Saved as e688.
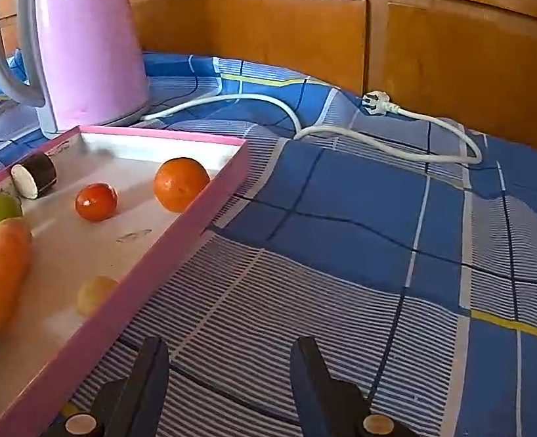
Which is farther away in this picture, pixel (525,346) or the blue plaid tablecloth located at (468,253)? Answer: the blue plaid tablecloth located at (468,253)
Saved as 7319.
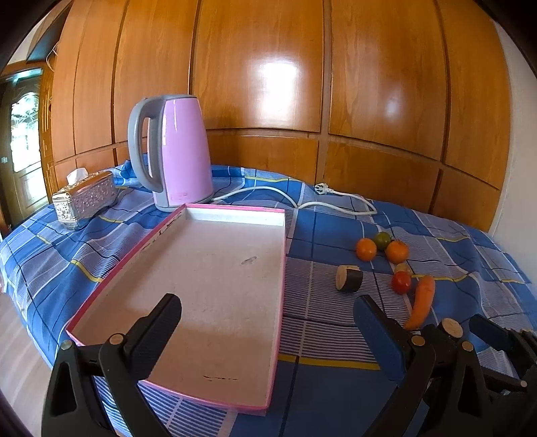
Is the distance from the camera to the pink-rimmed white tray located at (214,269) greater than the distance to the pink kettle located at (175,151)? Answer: no
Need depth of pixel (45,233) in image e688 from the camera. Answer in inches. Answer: 10.4 in
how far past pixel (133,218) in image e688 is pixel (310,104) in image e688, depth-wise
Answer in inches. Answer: 7.9 in
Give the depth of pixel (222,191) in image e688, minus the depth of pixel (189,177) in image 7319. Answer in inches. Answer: -3.7 in
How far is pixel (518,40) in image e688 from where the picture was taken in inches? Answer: 15.3 in
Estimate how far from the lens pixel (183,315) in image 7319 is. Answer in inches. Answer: 7.2 in
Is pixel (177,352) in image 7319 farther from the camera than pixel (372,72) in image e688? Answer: no
